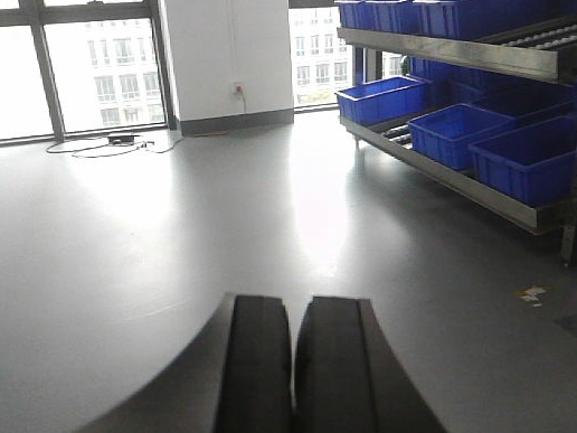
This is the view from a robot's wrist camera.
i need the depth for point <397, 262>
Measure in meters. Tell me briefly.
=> Estimated at 2.06 metres.
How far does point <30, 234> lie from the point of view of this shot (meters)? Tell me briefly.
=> 2.44 metres.
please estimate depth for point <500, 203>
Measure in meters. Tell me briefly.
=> Maybe 2.06 metres.
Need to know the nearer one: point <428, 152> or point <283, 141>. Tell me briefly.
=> Point <428, 152>, by the look of it.
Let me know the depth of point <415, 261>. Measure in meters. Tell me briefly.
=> About 2.06 metres from the camera.
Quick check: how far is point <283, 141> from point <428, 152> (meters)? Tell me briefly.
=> Close to 1.37 metres.
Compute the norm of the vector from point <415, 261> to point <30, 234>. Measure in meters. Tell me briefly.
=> Roughly 1.66 metres in a straight line.
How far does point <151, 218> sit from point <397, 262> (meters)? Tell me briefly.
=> roughly 1.15 metres
